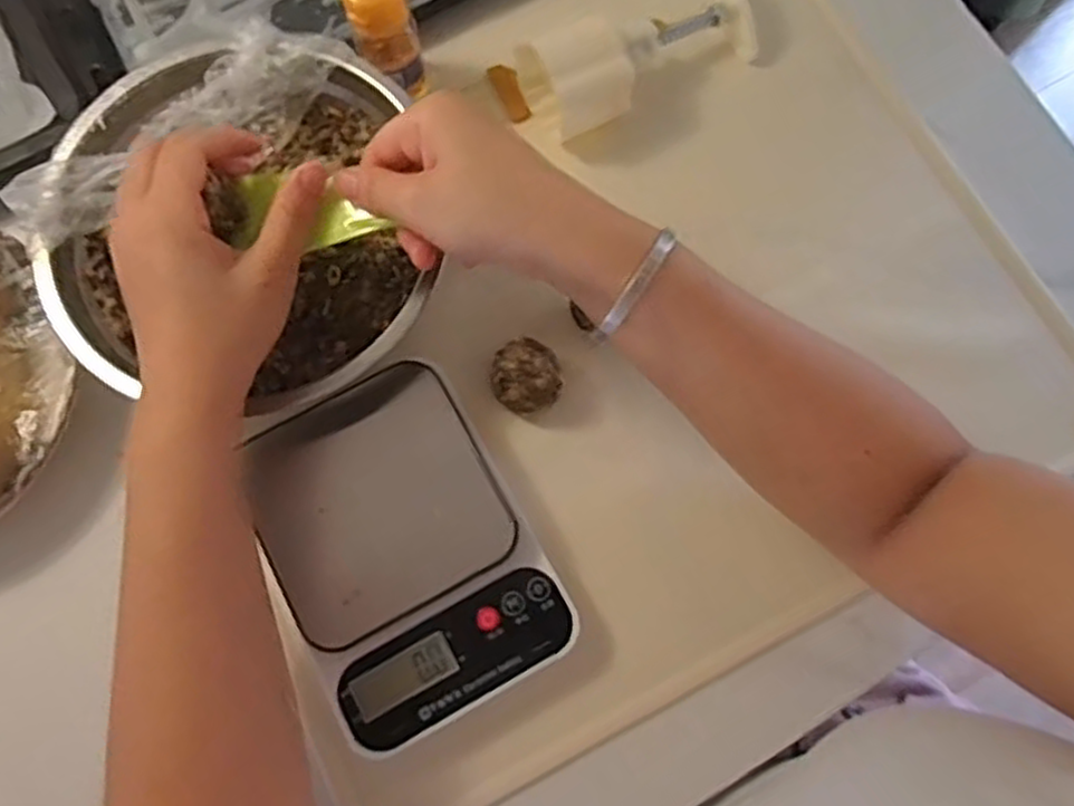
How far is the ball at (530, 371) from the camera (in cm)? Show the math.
Endpoints: (526, 336), (526, 415)
Physical size: about 4.5 cm
Size in pixels = 415 - 336 = 79 px
Focal length: about 800 px
Depth = focal length * physical size / size in pixels = 800 * 4.5 / 79 = 45.6 cm
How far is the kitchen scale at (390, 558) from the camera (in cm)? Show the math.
Endpoints: (317, 404), (474, 706)
Physical size: about 18.2 cm
Size in pixels = sqrt((474 - 317)^2 + (706 - 404)^2) = 340 px
Depth = focal length * physical size / size in pixels = 800 * 18.2 / 340 = 42.8 cm
